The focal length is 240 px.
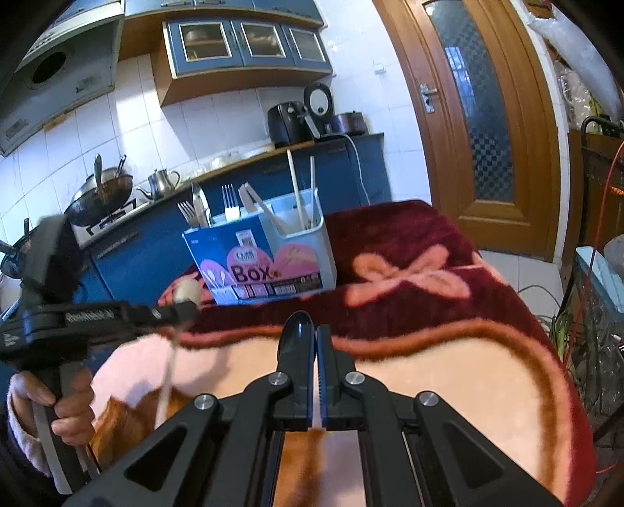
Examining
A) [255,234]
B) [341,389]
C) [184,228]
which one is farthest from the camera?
[184,228]

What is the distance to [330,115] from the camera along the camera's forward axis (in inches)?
55.65

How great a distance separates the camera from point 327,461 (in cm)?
11.6

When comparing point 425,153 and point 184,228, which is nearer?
point 184,228

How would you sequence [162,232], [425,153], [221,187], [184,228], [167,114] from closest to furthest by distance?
[162,232], [184,228], [221,187], [167,114], [425,153]

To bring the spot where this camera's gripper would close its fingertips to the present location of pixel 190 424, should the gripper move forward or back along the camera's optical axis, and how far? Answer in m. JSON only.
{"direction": "back", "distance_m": 0.075}

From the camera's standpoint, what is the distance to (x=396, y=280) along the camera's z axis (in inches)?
10.54

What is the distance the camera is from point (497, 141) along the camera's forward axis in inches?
33.72

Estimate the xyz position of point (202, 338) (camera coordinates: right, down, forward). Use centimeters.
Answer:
(-13.7, 8.5, 26.7)

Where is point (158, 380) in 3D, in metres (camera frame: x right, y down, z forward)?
(-0.180, 0.129, 0.216)

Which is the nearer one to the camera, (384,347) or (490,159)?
(384,347)

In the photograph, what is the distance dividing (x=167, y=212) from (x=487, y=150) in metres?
1.521

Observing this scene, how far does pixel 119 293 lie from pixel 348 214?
695 millimetres

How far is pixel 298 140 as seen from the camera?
1142 millimetres

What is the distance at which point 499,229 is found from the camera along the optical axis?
107.9 centimetres

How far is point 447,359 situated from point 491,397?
0.050m

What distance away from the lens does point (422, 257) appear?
30.8 centimetres

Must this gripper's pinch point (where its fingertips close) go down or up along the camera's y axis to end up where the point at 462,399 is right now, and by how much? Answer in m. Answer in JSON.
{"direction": "down", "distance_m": 0.052}

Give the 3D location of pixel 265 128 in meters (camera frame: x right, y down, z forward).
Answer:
(-0.303, -0.909, 1.322)

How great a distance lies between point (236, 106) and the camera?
3.768 feet

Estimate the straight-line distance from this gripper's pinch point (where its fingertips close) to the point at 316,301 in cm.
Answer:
14.9

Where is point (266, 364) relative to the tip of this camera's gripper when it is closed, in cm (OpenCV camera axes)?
(-4.4, 5.1, 8.0)

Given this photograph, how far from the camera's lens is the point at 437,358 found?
0.161 meters

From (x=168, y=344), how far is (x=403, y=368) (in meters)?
0.291

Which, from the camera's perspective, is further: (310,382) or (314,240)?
(314,240)

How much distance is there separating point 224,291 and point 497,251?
152.3cm

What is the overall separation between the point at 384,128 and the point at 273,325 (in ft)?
4.955
